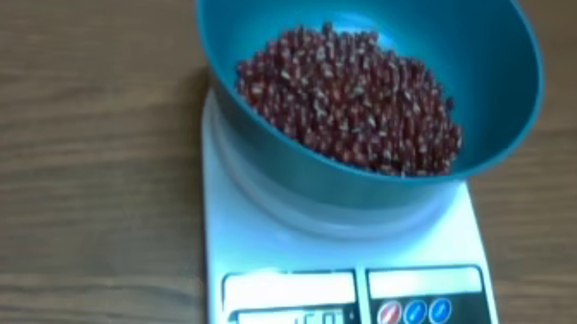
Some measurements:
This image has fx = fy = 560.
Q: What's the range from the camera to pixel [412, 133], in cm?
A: 29 centimetres
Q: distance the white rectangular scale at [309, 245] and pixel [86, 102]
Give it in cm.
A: 16 centimetres
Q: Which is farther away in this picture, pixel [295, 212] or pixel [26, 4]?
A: Pixel [26, 4]
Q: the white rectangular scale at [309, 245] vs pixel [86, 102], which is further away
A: Pixel [86, 102]
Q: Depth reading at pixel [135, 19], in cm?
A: 38 centimetres
